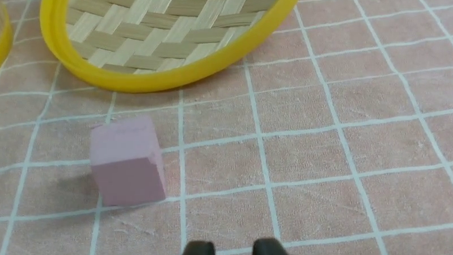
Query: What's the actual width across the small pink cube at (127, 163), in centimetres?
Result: 3.6 cm
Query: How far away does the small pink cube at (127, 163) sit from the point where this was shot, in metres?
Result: 0.264 m
